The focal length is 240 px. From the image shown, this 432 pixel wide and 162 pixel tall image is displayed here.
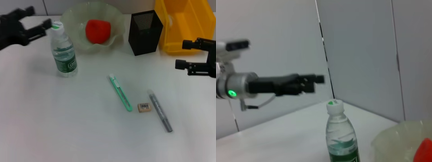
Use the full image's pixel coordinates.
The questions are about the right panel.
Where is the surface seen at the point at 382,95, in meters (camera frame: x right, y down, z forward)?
(0.180, 0.046, 0.739)

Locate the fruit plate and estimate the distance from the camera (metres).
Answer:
(388, 143), 0.543 metres

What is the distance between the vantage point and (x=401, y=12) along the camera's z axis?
586mm

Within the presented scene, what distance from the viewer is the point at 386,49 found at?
669 millimetres

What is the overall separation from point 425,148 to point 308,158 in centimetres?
28.6

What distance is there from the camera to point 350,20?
0.778 metres

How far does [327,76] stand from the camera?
1.016 metres

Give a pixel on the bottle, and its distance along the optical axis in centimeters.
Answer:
(343,147), 44.6 centimeters

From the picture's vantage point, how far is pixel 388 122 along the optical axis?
0.727m

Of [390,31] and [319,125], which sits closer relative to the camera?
[390,31]

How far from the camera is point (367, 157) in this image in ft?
1.863

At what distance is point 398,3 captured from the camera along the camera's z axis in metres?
0.588

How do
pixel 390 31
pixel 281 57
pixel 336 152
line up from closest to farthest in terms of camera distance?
pixel 336 152, pixel 390 31, pixel 281 57

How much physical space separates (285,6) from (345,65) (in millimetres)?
311

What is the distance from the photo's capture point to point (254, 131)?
2.773 feet

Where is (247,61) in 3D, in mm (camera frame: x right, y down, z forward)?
(-269, -68, 856)

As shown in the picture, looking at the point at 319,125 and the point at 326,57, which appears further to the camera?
the point at 326,57

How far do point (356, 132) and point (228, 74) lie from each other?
0.384 meters

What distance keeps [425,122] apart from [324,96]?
1.677 ft
